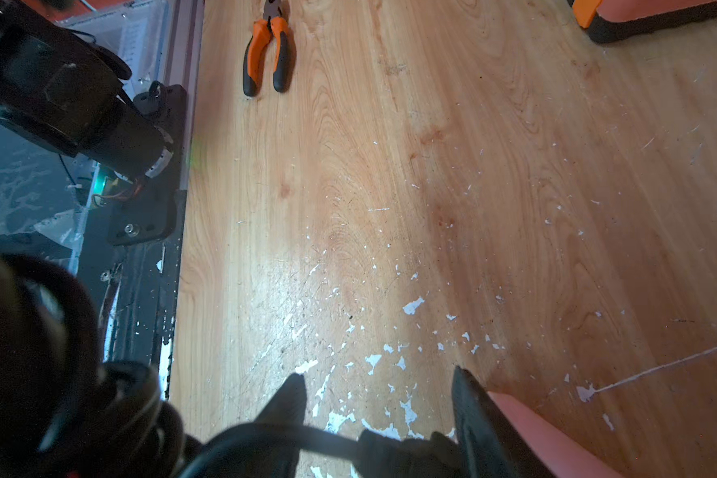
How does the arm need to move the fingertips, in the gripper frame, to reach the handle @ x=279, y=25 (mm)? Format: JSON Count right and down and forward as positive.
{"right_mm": -135, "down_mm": -153, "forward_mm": 366}

